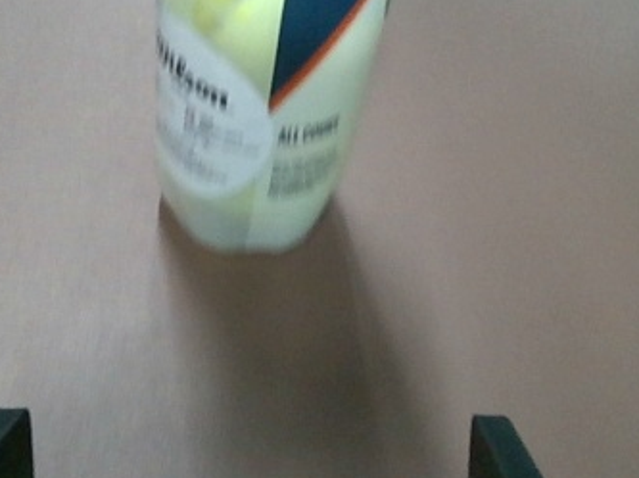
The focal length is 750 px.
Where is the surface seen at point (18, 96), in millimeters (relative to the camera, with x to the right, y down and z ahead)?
(-135, -64, 325)

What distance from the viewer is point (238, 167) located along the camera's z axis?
0.248 metres

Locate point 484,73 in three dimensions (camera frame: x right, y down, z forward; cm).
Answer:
(8.6, -8.7, 38.7)

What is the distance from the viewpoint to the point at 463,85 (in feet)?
1.242

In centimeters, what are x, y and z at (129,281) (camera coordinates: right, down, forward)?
(-7.1, 1.5, 27.9)

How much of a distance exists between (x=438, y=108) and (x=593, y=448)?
0.561 ft

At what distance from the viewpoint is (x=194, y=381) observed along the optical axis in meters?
0.260

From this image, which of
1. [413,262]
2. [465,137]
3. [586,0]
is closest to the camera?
[413,262]

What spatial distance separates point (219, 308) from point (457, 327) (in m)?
0.091

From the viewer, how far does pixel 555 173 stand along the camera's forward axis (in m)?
0.350

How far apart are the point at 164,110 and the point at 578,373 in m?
0.181

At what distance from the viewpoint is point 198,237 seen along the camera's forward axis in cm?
28.8

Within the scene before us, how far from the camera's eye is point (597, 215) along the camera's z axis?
33.8cm

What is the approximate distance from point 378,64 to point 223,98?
0.170 meters

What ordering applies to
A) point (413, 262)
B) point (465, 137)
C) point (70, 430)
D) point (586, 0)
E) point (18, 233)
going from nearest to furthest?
point (70, 430)
point (18, 233)
point (413, 262)
point (465, 137)
point (586, 0)

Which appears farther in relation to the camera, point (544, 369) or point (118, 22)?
point (118, 22)

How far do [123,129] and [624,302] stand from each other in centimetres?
22.4

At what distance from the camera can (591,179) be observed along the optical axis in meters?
0.352

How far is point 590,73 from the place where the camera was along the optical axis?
0.401 m

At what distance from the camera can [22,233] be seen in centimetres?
28.3

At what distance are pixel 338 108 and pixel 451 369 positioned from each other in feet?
0.350

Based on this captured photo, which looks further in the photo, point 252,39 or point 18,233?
point 18,233
